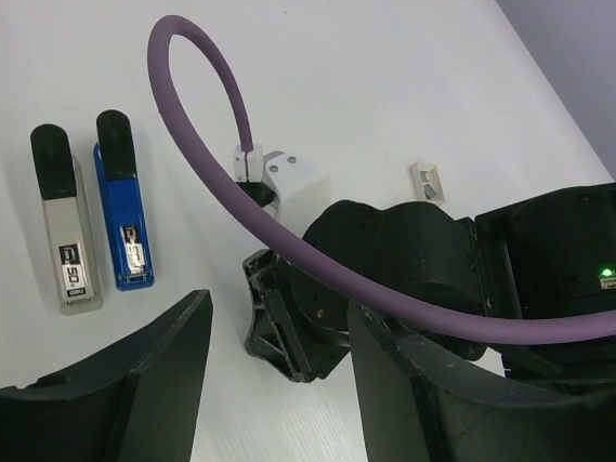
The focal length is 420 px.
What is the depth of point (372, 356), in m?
0.109
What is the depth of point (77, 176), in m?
0.352
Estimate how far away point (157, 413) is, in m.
0.088
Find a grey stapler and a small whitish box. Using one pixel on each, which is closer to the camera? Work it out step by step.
Grey stapler: pixel (65, 236), depth ≈ 32.4 cm
Small whitish box: pixel (427, 183), depth ≈ 52.4 cm
Compare the depths: 32.4 < 52.4
Closer: grey stapler
